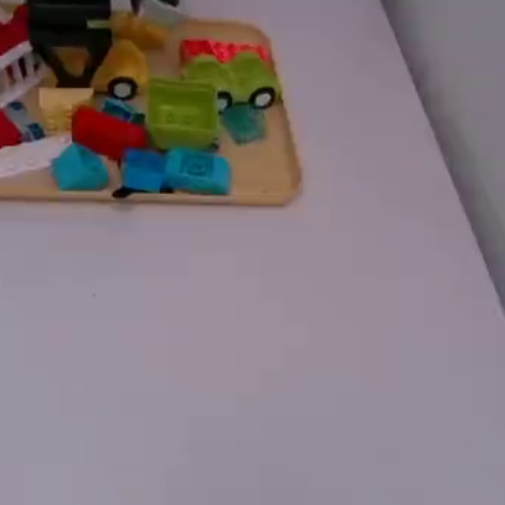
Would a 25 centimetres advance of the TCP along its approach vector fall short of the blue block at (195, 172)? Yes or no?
yes

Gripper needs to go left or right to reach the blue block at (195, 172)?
left

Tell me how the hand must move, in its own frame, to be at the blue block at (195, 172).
left: 3.9 centimetres, then down: 11.6 centimetres, then forward: 39.8 centimetres

